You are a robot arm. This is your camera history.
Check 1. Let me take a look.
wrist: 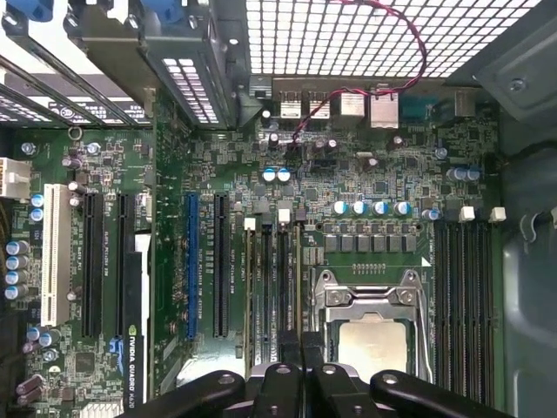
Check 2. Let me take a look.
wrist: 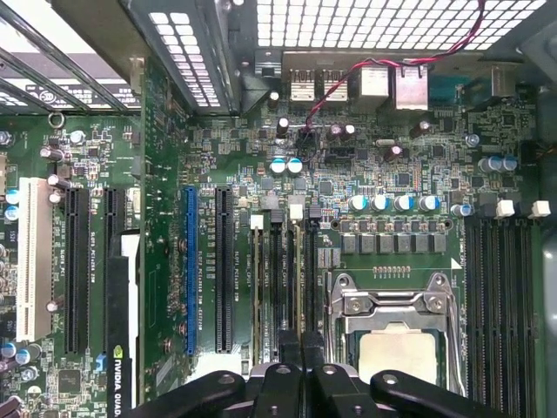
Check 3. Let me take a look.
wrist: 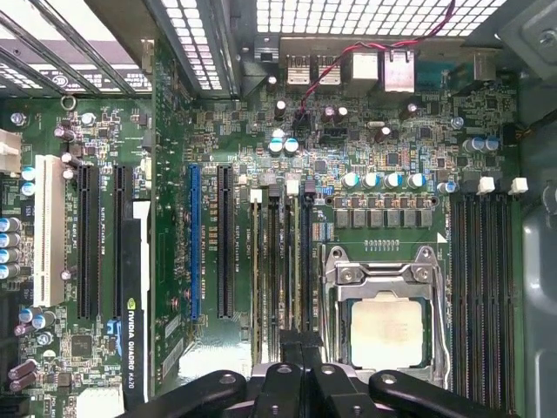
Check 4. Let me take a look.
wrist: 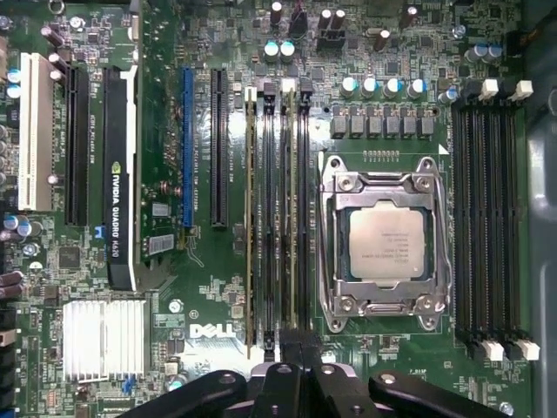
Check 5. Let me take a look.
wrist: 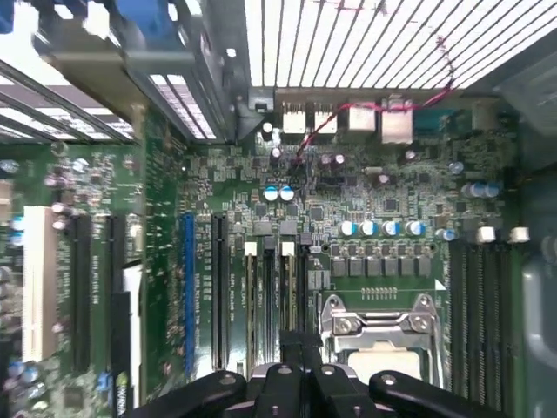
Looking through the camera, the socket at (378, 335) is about 8 inches away.
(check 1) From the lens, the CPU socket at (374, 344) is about 9 inches away.
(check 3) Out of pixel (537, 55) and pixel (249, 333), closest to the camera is pixel (537, 55).
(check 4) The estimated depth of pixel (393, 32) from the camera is 8 inches.
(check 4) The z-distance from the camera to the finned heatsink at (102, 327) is 7 inches.
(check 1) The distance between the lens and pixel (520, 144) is 8 inches.
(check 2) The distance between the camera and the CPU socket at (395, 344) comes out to 7 inches.
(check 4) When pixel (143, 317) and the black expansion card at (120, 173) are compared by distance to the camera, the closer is the black expansion card at (120, 173).
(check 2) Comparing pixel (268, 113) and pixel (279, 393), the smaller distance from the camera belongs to pixel (279, 393).
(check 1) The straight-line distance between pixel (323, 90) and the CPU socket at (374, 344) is 6 inches.
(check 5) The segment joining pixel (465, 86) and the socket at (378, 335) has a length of 6 inches.
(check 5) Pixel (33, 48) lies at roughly 4 inches from the camera.
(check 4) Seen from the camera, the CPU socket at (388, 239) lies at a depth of 8 inches.
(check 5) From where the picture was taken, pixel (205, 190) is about 8 inches away.
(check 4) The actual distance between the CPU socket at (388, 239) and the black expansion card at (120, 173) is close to 6 inches.
